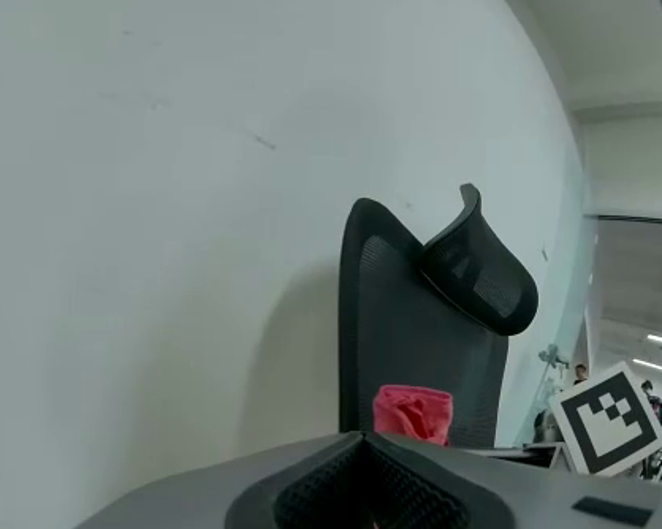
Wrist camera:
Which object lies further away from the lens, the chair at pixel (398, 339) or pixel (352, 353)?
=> Of the chair at pixel (398, 339) and pixel (352, 353), the more distant from the viewpoint is the chair at pixel (398, 339).
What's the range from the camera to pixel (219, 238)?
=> The picture puts pixel (219, 238) at a depth of 0.308 m.
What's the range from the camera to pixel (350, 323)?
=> The estimated depth of pixel (350, 323) from the camera is 0.249 m.
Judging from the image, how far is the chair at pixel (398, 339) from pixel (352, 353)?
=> The distance of the chair at pixel (398, 339) from pixel (352, 353) is about 0.083 m.
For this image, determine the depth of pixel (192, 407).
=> Pixel (192, 407) sits 0.276 m from the camera.
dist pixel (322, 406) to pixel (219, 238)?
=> Pixel (322, 406) and pixel (219, 238) are 0.308 m apart.
